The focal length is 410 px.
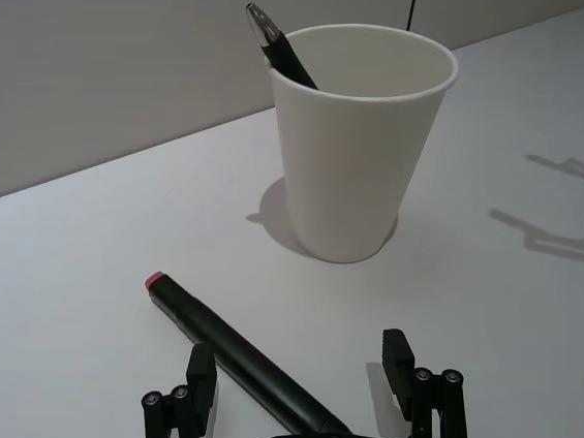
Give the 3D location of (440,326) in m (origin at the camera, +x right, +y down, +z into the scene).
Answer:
(0.080, 0.058, 0.220)

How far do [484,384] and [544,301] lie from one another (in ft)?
0.241

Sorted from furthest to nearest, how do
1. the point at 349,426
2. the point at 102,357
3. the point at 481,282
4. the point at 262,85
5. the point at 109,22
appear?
the point at 262,85, the point at 109,22, the point at 481,282, the point at 102,357, the point at 349,426

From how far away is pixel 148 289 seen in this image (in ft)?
0.709

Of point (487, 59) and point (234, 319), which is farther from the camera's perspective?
point (487, 59)

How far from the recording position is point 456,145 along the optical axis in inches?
13.93

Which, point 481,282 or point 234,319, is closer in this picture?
point 234,319

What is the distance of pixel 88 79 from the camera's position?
0.945 ft

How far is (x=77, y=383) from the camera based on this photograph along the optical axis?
19.3cm

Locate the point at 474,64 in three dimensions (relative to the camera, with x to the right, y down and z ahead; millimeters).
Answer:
(216, -183, 482)

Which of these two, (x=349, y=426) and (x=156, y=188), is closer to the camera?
(x=349, y=426)

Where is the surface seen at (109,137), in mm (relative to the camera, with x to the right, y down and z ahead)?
(-147, -65, 323)

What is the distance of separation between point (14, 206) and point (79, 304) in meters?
0.102

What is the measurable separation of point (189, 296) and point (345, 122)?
117mm

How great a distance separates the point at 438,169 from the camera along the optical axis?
0.325 meters

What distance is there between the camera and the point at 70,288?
227mm

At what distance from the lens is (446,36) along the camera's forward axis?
50.4 cm

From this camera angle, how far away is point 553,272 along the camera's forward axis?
0.827 feet

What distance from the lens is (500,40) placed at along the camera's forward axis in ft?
1.794

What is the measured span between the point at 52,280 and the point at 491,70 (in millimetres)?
490

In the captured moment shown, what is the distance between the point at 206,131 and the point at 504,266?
0.825 feet

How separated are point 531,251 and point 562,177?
0.329 ft

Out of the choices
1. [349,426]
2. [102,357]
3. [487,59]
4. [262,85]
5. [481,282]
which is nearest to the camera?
[349,426]
